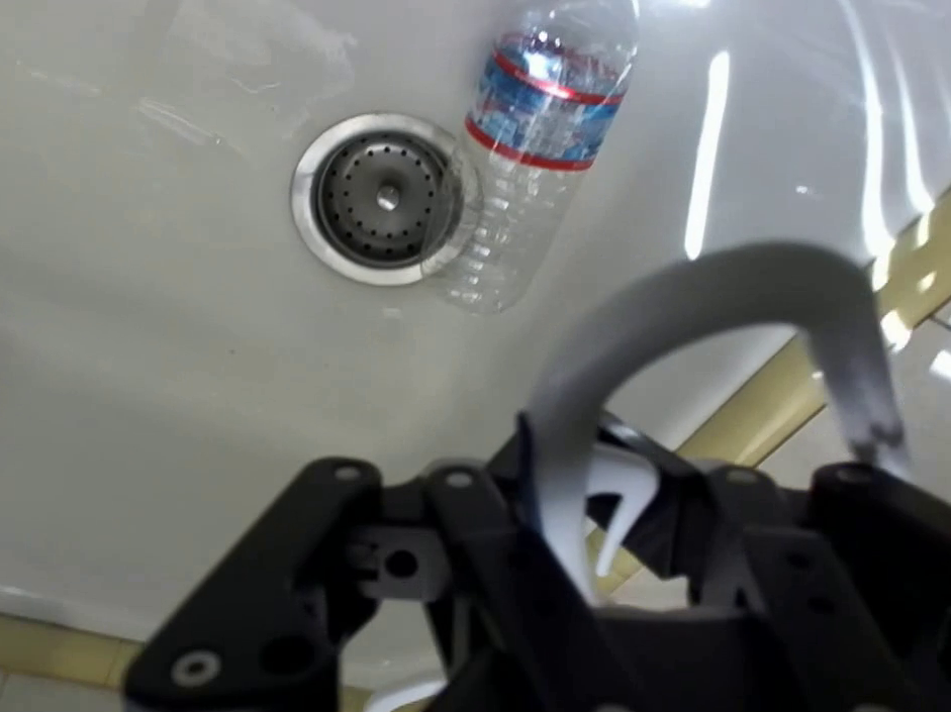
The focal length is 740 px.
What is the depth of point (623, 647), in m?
0.082
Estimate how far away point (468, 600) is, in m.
0.102
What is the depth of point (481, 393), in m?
0.512
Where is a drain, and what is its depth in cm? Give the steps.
Pixel: (376, 195)
Endpoints: (294, 176), (458, 217)
Span in the image = √((458 - 294)² + (217 - 176)²) = 169 px
Physical span ≈ 10.1 cm
Distance from the camera = focal length · physical span / span in the image = 740 · 10.1 / 169 = 44.2 cm
